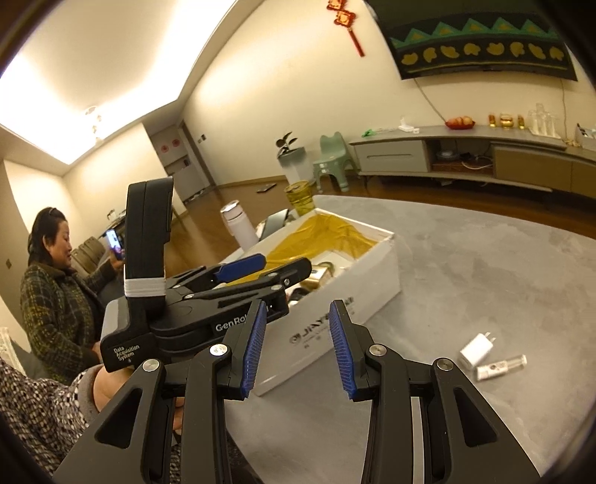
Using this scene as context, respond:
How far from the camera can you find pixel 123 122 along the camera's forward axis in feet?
10.00

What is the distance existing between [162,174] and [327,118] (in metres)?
3.65

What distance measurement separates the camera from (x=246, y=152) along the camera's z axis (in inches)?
141.84

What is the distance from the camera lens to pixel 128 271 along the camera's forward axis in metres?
0.10

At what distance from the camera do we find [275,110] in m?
2.52

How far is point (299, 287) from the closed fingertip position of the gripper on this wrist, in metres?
0.36

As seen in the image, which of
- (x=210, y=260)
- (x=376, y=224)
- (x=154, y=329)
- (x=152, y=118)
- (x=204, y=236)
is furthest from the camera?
(x=152, y=118)

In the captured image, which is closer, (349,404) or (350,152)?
(349,404)

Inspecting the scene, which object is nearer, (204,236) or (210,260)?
(210,260)

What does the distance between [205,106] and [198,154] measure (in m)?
1.76

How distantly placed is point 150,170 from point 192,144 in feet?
5.59

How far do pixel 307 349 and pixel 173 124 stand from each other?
674.3 centimetres

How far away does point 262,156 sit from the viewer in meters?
3.32

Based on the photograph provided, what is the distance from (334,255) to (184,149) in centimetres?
638.9

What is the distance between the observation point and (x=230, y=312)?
0.12 meters

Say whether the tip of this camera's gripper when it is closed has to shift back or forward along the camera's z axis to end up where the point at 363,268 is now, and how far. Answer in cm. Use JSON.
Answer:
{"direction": "forward", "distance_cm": 17.3}

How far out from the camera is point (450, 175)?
1.24 meters

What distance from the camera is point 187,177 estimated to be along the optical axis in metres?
5.48

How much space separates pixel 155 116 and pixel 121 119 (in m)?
1.09

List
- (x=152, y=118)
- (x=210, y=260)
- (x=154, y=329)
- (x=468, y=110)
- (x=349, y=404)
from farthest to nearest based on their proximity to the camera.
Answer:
(x=152, y=118)
(x=210, y=260)
(x=468, y=110)
(x=349, y=404)
(x=154, y=329)

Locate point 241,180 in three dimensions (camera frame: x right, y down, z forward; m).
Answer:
(-1.045, -1.294, 4.326)

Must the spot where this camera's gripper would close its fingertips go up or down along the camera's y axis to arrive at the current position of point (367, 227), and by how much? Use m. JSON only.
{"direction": "up", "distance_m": 0.068}

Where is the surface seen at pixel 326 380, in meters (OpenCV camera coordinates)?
(0.047, 0.197, 0.292)

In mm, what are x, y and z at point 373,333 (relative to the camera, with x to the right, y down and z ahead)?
(124, 137, 328)

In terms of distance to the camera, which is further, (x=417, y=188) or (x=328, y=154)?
(x=328, y=154)

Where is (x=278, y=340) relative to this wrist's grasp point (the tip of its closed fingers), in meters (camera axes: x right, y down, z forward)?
(-0.023, 0.085, 0.149)

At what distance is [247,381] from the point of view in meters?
0.07
